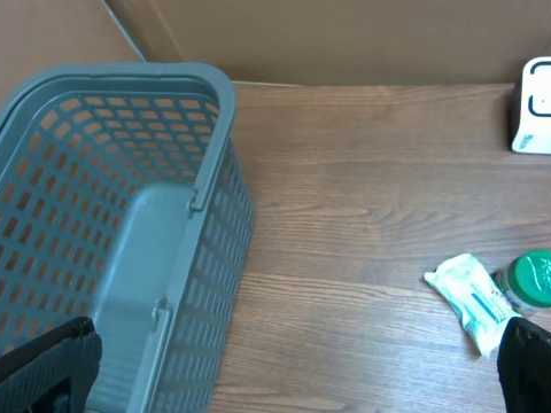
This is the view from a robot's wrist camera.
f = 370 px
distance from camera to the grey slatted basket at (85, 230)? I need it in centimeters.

It's about 57.7 centimeters away.

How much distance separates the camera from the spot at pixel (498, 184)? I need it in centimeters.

56.9 centimeters or so.

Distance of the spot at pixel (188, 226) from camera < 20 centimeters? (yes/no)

No.

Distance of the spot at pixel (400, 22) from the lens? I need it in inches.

Roughly 23.3 inches from the viewpoint.

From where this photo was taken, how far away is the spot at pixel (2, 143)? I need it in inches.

Maybe 17.2 inches.

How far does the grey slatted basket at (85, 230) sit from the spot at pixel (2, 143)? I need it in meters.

It's about 0.180 meters.

